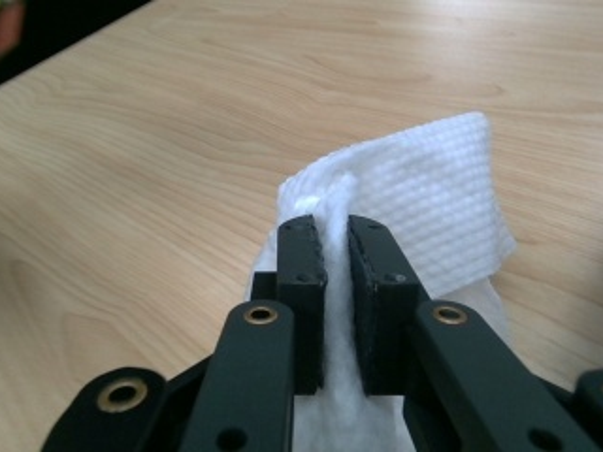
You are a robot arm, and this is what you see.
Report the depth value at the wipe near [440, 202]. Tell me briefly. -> I'd say 0.109 m.
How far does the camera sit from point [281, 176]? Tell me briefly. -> 0.211 m or so.
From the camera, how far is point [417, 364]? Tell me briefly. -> Estimated at 0.068 m.
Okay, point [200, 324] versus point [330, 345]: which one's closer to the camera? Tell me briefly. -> Closer: point [330, 345]
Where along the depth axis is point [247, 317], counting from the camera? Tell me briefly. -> 0.066 m.
